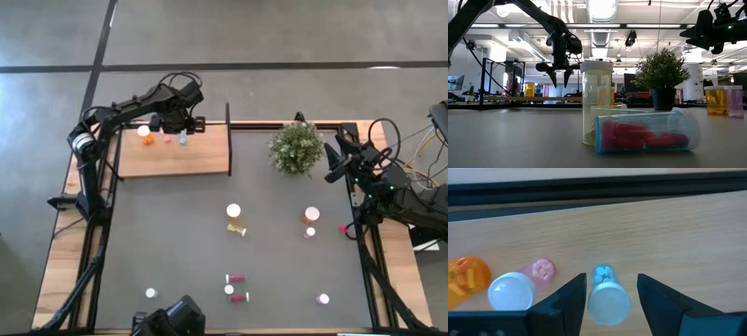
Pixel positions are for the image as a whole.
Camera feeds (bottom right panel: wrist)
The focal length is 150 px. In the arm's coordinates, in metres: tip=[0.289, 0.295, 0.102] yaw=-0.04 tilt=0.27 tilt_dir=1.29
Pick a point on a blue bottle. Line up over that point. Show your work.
Blue bottle: at (607, 294)
Spot straight below the gripper: (612, 279)
Error right in the image ≈ -0.007 m
Error up in the image ≈ -0.004 m
Image right, in the arm's axes = (cos(yaw), sin(yaw)) = (cos(-0.04), sin(-0.04)) = (0.999, -0.040)
Image up, in the arm's axes = (-sin(yaw), cos(yaw)) = (0.040, 0.999)
Move = error right × image right + error up × image up = -0.007 × (0.999, -0.040) + (-0.004) × (0.040, 0.999) = (-0.007, -0.004) m
Target = tip + move = (0.289, 0.295) + (-0.007, -0.004) = (0.282, 0.291) m
Length of the move = √((-0.007)² + (-0.004)²) = 0.008 m
Lined up to begin with (within 0.02 m)? 0.008 < 0.02, so yes
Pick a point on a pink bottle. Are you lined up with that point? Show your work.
Pink bottle: at (517, 287)
Spot straight below the gripper: (612, 279)
Error right in the image ≈ -0.058 m
Error up in the image ≈ 0.002 m
Image right, in the arm's axes = (cos(yaw), sin(yaw)) = (cos(-0.04), sin(-0.04)) = (0.999, -0.040)
Image up, in the arm's axes = (-sin(yaw), cos(yaw)) = (0.040, 0.999)
Move = error right × image right + error up × image up = -0.058 × (0.999, -0.040) + 0.002 × (0.040, 0.999) = (-0.058, 0.004) m
Target = tip + move = (0.289, 0.295) + (-0.058, 0.004) = (0.231, 0.299) m
Length of the move = √((-0.058)² + 0.004²) = 0.058 m
Lined up (within 0.02 m)? 0.058 ≥ 0.02, so no
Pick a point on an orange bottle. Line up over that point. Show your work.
Orange bottle: at (464, 282)
Spot straight below the gripper: (612, 279)
Error right in the image ≈ -0.132 m
Error up in the image ≈ -0.010 m
Image right, in the arm's axes = (cos(yaw), sin(yaw)) = (cos(-0.04), sin(-0.04)) = (0.999, -0.040)
Image up, in the arm's axes = (-sin(yaw), cos(yaw)) = (0.040, 0.999)
Move = error right × image right + error up × image up = -0.132 × (0.999, -0.040) + (-0.010) × (0.040, 0.999) = (-0.132, -0.005) m
Target = tip + move = (0.289, 0.295) + (-0.132, -0.005) = (0.157, 0.290) m
Length of the move = √((-0.132)² + (-0.005)²) = 0.132 m
Lined up to begin with (within 0.02 m)? 0.132 ≥ 0.02, so no
